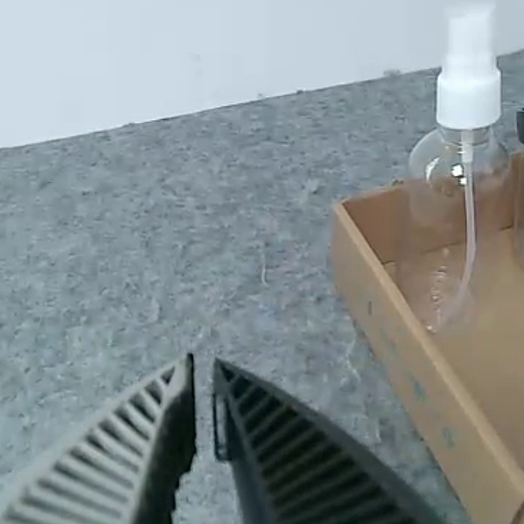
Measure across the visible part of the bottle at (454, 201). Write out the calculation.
True size ≈ 13.0 cm
Edges: (438, 330), (479, 8)
Size in the image = √((479 - 438)² + (330 - 8)²) = 325 px
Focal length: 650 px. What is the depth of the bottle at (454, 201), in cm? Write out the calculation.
Distance = focal length × true size / size in the image = 650 × 13.0 / 325 = 26.0 cm
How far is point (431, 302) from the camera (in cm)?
28.3
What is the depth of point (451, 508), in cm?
23.7
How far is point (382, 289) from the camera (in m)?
0.243
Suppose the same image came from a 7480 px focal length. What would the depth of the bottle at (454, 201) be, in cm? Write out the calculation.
Distance = focal length × true size / size in the image = 7480 × 13.0 / 325 = 299.2 cm
